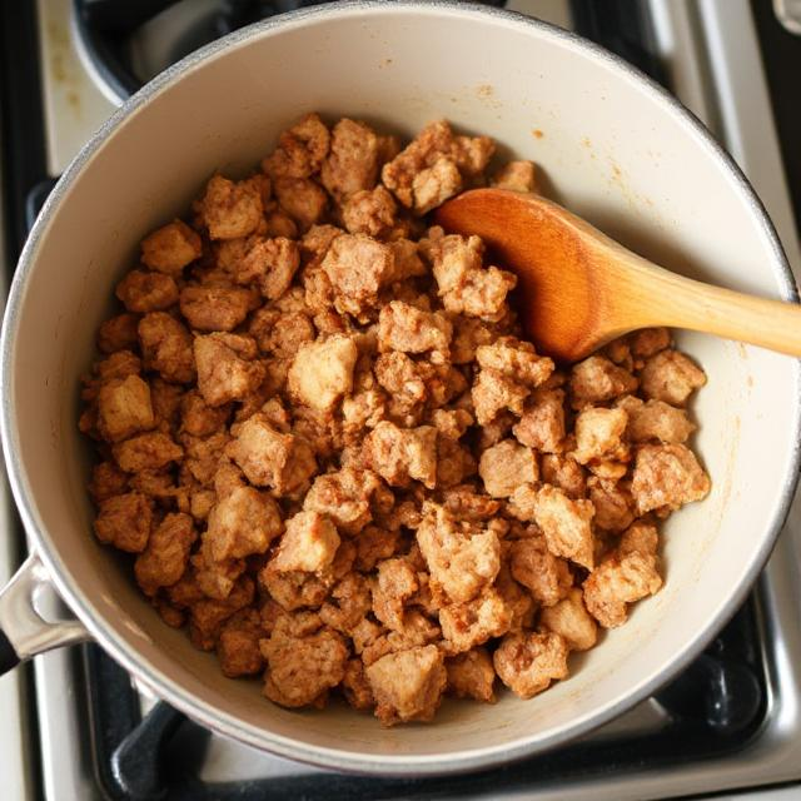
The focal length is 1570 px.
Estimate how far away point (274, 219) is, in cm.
50.8
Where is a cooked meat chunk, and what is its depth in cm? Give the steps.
Location: (458, 555)
Opposite edges: (426, 513), (484, 587)
Apparent size = sqrt((484 - 426)^2 + (587 - 513)^2) = 94 px
Real size: about 2.8 cm
Distance from the camera = focal length * real size / apparent size = 1570 * 2.8 / 94 = 46.8 cm
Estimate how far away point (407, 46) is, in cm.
48.4
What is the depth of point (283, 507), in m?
0.481
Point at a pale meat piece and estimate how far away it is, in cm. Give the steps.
Location: (433, 155)
Opposite edges: (384, 183), (488, 138)
Apparent size = sqrt((488 - 384)^2 + (183 - 138)^2) = 113 px
Real size: about 3.7 cm
Distance from the camera = focal length * real size / apparent size = 1570 * 3.7 / 113 = 51.4 cm
